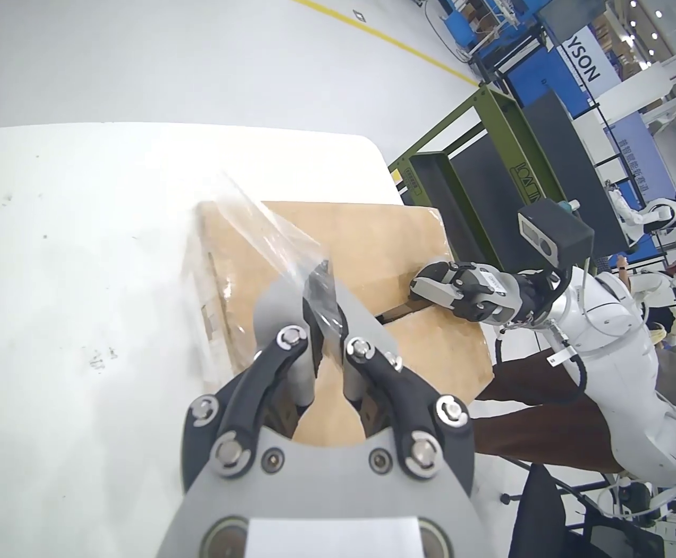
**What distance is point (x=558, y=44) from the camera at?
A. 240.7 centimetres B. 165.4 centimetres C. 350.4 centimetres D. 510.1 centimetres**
C. 350.4 centimetres

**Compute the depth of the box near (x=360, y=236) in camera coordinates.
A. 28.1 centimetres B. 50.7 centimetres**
A. 28.1 centimetres

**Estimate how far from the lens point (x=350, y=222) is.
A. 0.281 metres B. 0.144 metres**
A. 0.281 metres

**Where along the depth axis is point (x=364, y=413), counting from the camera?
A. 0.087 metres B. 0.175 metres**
A. 0.087 metres

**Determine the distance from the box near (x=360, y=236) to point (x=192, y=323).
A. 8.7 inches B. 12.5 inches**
A. 8.7 inches

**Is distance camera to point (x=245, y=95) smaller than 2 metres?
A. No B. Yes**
B. Yes

